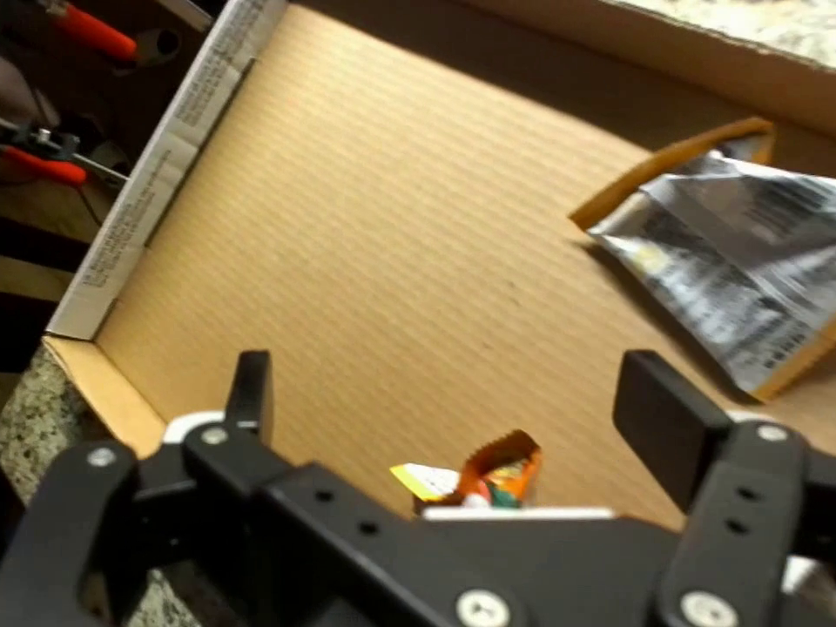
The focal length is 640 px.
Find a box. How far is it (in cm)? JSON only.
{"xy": [367, 246], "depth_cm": 36.3}
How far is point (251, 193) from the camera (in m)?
0.412
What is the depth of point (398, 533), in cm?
8.5
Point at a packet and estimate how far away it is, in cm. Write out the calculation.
Position in the image: (746, 238)
Endpoints: (672, 315), (812, 176)
Span in pixels = √((812 − 672)² + (315 − 176)²) = 197 px
Actual span ≈ 7.1 cm
Depth = focal length × actual span ÷ span in pixels = 640 × 7.1 ÷ 197 = 23.1 cm
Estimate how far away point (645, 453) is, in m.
0.149
